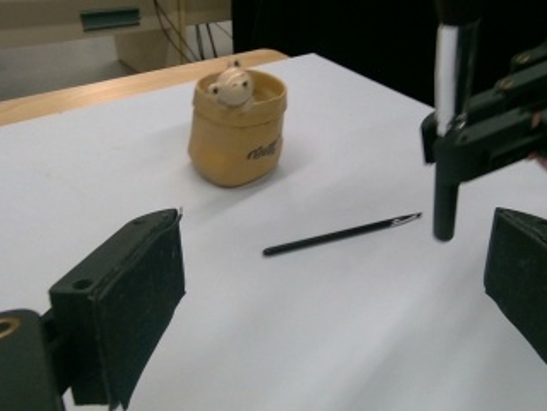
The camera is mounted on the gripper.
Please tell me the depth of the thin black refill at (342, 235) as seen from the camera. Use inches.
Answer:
About 11.6 in from the camera.
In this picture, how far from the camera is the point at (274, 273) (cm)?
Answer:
Approximately 26.3 cm.
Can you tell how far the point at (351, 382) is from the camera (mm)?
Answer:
Maybe 208 mm.
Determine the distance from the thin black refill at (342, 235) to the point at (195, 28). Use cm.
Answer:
Estimated: 172.9 cm.
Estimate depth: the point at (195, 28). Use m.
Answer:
Maybe 1.743 m.
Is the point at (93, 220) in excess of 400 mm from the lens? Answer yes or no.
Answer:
No
